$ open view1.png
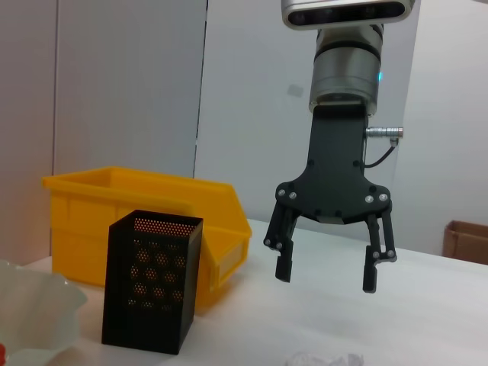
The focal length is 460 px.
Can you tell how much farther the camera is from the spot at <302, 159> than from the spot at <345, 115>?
Around 21.9 inches
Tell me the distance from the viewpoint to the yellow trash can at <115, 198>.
Around 20.0 inches
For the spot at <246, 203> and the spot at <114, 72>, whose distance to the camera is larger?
The spot at <246, 203>
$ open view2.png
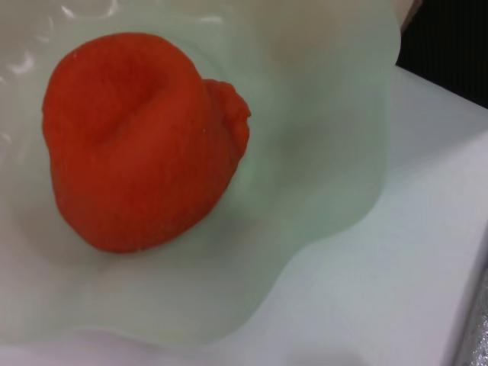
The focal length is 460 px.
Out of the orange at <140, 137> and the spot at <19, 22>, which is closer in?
The orange at <140, 137>
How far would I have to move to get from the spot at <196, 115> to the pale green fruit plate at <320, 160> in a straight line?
Around 2.4 inches
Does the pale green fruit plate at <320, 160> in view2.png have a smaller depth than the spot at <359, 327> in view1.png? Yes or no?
Yes
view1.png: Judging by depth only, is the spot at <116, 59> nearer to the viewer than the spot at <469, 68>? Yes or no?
Yes
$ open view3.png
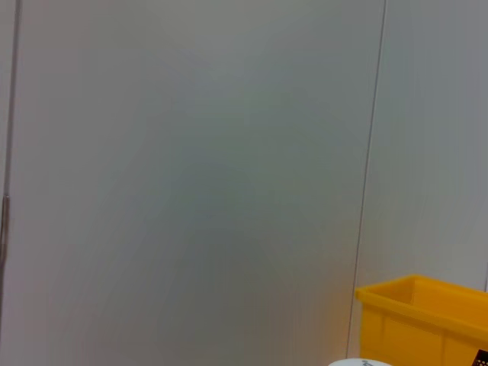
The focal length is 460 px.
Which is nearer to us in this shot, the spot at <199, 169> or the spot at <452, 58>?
The spot at <199, 169>
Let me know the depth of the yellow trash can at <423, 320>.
Around 17.6 inches
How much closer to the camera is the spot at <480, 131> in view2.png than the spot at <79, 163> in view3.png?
4.5 inches
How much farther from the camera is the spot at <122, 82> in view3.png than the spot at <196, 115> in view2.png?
8.0 inches
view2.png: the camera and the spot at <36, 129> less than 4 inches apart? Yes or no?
No
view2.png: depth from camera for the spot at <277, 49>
Around 9.2 inches
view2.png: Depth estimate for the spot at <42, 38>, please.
Around 9.2 inches
